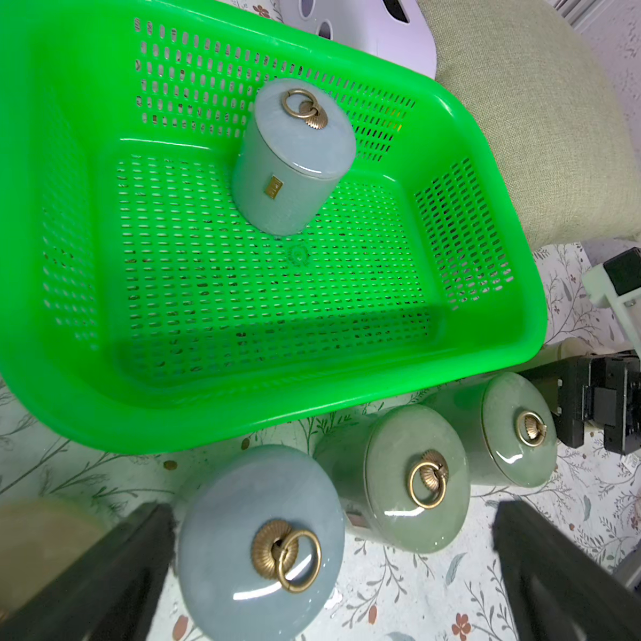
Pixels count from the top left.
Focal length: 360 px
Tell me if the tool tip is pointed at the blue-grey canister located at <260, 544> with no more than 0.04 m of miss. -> No.
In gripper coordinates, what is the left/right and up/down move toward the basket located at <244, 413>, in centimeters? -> Left 4.6 cm and down 2.5 cm.
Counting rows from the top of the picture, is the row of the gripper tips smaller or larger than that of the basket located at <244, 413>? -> Larger.
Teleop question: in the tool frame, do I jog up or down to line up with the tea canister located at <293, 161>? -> Up.
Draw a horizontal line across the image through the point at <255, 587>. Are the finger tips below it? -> No.
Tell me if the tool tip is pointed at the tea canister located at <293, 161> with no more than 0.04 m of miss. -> No.
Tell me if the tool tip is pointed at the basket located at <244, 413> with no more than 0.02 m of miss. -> No.
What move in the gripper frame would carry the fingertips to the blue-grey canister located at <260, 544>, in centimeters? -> Left 3.6 cm, down 6.4 cm and forward 3.5 cm.
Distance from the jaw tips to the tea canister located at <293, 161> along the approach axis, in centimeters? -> ~20.0 cm.
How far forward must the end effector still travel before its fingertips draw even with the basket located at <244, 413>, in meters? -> ~0.068 m.
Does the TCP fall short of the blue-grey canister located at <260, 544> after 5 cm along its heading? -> No.
